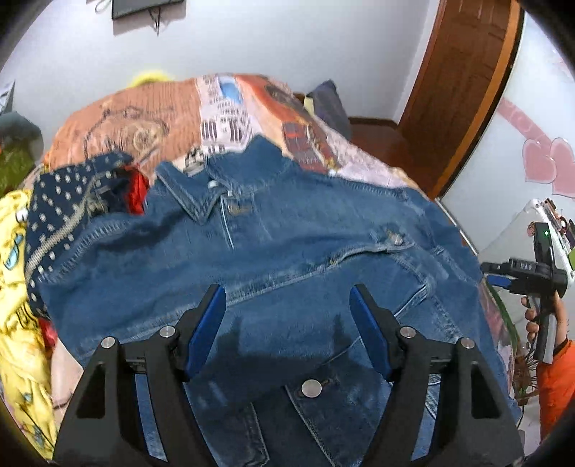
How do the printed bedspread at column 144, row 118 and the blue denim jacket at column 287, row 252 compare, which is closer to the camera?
the blue denim jacket
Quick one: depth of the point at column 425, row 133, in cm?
I'd estimate 152.5 centimetres.
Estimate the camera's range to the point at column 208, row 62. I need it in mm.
The depth is 929 millimetres.
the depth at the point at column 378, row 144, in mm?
I'd say 1561 millimetres.
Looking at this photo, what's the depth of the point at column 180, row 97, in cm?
46.3 centimetres or so.
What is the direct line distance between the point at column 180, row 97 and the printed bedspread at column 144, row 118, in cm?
My estimate is 12.2 centimetres.
